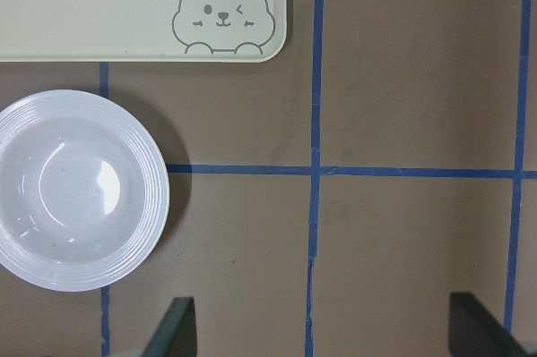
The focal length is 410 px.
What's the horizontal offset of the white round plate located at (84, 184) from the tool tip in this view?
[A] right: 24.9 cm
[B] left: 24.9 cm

B

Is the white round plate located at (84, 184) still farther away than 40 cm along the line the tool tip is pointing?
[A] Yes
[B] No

B

